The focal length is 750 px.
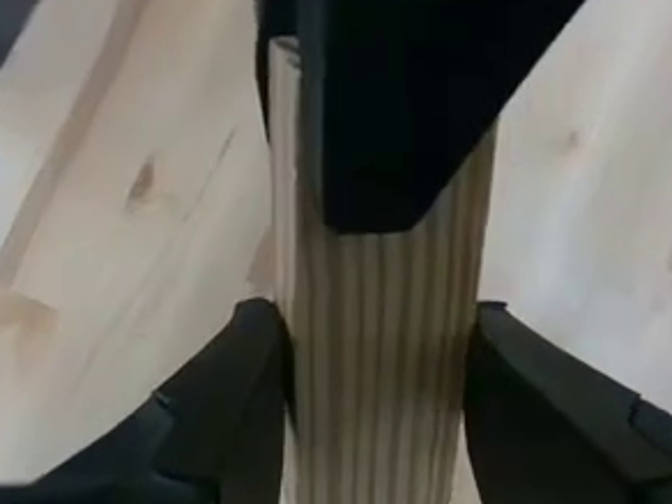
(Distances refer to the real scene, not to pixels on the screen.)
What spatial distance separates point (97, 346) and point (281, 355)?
24.8 centimetres

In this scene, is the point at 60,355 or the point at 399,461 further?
the point at 60,355

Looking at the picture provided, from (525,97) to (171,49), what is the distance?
0.522ft

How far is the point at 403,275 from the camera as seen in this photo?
0.09 meters

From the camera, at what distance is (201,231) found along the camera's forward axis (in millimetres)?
324

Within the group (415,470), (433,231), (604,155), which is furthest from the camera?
(604,155)

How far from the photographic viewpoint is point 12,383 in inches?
12.81

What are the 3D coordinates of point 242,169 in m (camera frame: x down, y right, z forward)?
(-0.037, -0.041, 0.325)

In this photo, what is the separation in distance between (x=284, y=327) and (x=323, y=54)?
0.135 ft

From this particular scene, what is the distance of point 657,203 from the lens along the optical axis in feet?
1.00

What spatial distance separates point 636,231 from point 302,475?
237 millimetres

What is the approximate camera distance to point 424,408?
105 mm

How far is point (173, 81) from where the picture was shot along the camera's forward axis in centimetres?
33.2

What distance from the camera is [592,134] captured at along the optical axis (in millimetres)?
311

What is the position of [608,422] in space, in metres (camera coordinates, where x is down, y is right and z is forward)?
(0.016, 0.025, 0.071)

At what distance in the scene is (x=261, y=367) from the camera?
83 mm

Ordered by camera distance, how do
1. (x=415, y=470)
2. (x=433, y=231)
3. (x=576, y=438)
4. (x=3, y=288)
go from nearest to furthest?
(x=576, y=438)
(x=433, y=231)
(x=415, y=470)
(x=3, y=288)

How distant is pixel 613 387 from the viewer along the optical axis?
78 millimetres

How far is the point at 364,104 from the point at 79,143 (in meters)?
0.29

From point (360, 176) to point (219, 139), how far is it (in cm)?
25.7

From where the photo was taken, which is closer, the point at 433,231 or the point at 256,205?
the point at 433,231

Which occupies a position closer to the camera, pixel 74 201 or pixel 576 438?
pixel 576 438

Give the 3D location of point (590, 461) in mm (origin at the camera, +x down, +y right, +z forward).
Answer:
(18, 22, 67)
